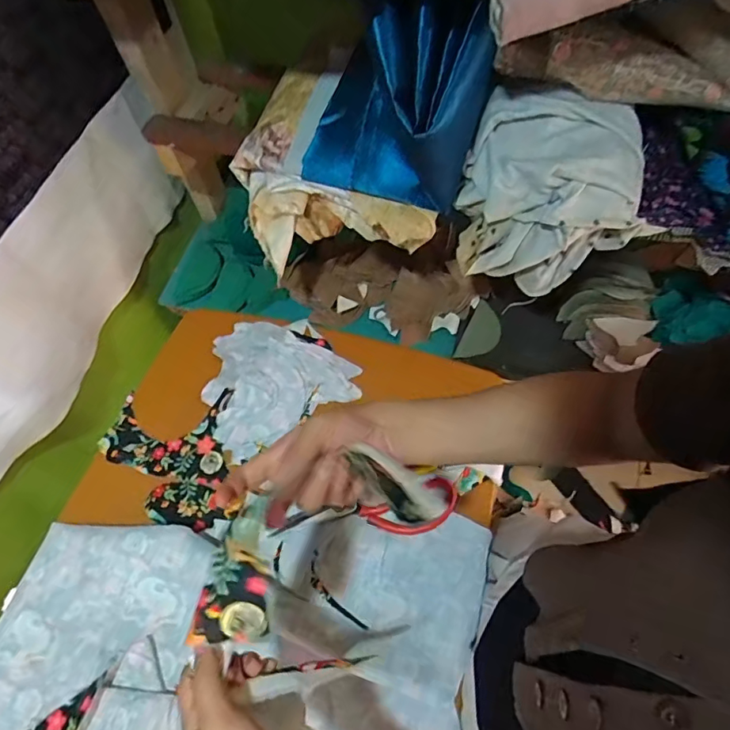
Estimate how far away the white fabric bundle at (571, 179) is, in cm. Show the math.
Edge pixels: (539, 87), (539, 297)
Actual span ≈ 23.4 cm
Span in the image = 297 - 87 = 210 px
Focal length ≈ 510 px
Distance from the camera = focal length * actual span / span in the image = 510 * 23.4 / 210 = 56.8 cm
